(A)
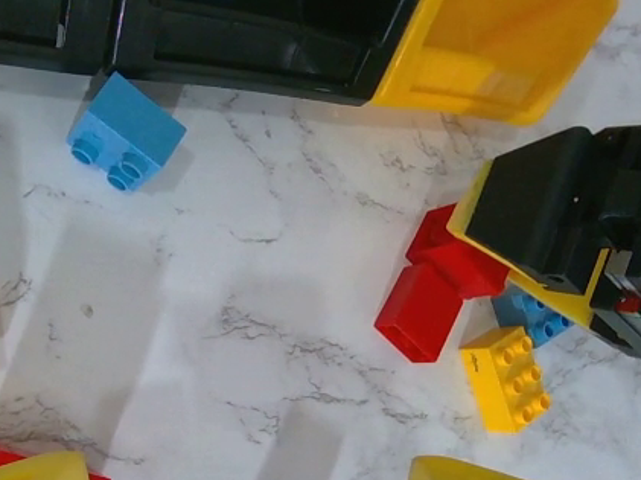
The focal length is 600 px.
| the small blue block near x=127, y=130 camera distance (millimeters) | 204 |
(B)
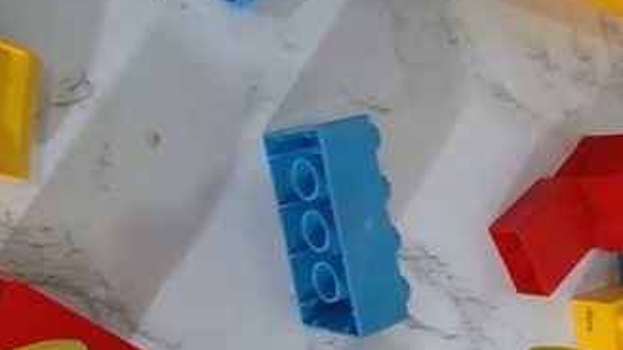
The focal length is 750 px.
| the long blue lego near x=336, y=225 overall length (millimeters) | 62 |
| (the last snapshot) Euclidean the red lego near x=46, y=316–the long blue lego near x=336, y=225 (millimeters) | 83 |
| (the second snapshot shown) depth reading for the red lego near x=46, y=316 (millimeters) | 166 |
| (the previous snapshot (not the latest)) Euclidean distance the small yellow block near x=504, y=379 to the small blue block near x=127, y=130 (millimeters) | 223 |
